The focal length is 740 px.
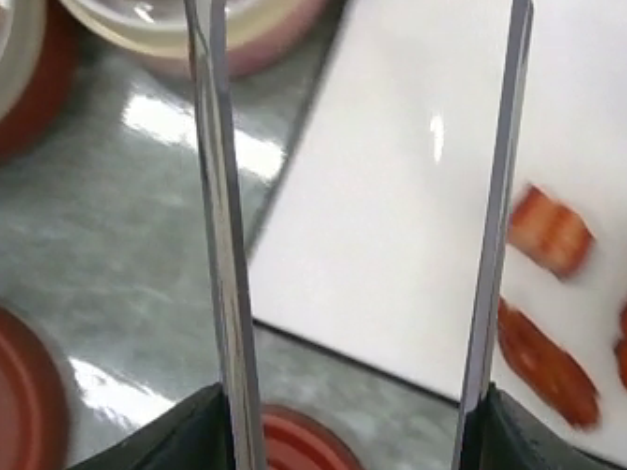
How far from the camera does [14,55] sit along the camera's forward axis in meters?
0.293

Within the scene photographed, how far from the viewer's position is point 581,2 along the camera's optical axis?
30.0 cm

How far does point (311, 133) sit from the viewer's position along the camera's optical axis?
1.011 feet

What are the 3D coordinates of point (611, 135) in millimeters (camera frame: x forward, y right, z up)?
(295, 121, 40)

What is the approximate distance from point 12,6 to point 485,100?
0.183m

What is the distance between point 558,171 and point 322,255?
0.102m

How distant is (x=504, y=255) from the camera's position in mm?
294

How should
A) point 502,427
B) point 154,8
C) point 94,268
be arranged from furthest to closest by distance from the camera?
1. point 94,268
2. point 154,8
3. point 502,427

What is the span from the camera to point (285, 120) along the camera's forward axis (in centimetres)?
32.6

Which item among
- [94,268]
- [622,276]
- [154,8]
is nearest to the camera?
[622,276]

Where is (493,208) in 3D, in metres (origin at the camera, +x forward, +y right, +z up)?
(0.292, 0.072, 0.010)

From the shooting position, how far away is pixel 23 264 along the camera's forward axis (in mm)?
337

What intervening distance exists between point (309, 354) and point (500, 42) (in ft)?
0.498

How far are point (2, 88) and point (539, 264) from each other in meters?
0.218

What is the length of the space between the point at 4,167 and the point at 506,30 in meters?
0.225

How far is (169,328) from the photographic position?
1.066 ft

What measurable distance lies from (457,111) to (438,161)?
2.2cm

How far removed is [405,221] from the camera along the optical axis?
30.1 cm

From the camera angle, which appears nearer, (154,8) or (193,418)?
(193,418)

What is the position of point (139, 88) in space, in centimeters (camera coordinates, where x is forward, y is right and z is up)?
(33.7, -7.5, 6.3)

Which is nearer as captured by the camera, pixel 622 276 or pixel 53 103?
pixel 622 276

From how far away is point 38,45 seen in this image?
0.301 meters
